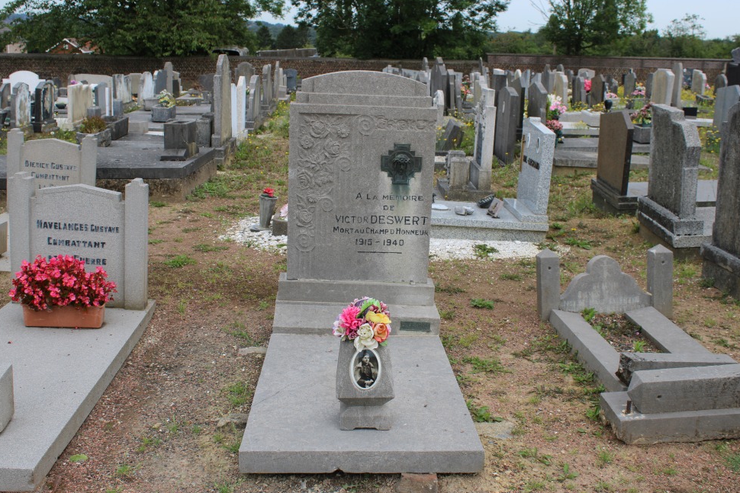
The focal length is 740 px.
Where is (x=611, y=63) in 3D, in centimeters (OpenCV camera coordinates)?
(1242, -942, 3818)

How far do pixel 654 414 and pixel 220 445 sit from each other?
264 centimetres

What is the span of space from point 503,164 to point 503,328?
7.56 m

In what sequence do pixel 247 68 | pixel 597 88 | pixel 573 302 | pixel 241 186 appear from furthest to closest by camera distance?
pixel 597 88 → pixel 247 68 → pixel 241 186 → pixel 573 302

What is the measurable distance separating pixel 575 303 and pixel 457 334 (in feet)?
3.54

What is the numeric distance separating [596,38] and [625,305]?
39.9m

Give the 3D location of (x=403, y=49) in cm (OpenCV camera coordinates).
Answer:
(188, -1097, 4116)

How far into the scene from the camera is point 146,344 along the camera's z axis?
5.90 meters

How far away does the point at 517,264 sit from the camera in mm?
8563

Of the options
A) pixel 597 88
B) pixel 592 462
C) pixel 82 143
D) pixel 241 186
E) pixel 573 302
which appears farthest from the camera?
pixel 597 88

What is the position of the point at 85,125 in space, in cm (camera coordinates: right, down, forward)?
(-546, -233, 1418)

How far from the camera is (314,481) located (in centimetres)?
409

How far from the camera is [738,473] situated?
4.24 metres

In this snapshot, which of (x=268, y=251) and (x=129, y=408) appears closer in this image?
(x=129, y=408)

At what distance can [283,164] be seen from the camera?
14339 millimetres

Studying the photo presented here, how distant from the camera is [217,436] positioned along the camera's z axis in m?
4.50

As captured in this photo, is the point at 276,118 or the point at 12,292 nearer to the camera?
the point at 12,292

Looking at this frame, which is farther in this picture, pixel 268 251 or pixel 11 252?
pixel 268 251

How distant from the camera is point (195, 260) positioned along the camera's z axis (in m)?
8.15

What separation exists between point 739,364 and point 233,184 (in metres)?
9.17

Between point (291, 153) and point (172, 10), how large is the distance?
3362 cm

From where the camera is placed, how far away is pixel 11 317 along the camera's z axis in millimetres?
5809

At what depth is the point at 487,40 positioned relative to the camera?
43.6 meters
